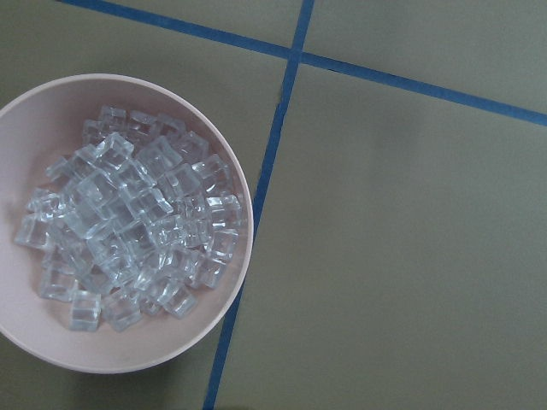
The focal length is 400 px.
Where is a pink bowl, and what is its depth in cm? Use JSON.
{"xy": [40, 123], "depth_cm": 28.7}
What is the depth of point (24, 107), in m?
0.265
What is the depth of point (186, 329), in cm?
29.7
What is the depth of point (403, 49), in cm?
35.8
